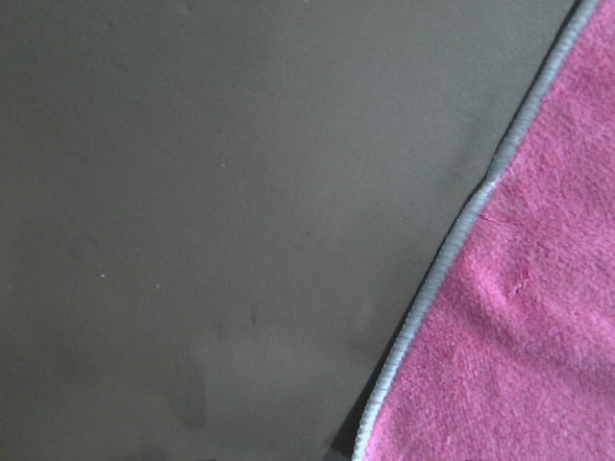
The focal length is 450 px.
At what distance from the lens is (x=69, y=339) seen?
6.75 inches

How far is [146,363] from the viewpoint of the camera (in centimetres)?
17.4

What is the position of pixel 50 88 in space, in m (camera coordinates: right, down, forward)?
(-0.098, -0.055, 0.170)

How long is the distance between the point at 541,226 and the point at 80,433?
0.200m

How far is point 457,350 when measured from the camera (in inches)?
7.12

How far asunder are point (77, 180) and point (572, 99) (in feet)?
0.659

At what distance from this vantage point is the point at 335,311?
0.586 ft

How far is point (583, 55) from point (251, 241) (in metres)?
0.157

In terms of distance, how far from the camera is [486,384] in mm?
181

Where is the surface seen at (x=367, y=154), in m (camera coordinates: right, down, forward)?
(0.024, -0.032, 0.179)

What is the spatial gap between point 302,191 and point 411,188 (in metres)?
0.044

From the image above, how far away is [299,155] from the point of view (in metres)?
0.177

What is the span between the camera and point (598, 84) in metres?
0.184

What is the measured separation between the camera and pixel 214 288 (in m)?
0.175

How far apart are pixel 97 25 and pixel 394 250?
14.5 centimetres

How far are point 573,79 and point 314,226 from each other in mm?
123

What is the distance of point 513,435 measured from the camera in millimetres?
181

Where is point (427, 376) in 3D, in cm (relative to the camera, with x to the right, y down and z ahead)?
(4.8, 5.7, 18.0)
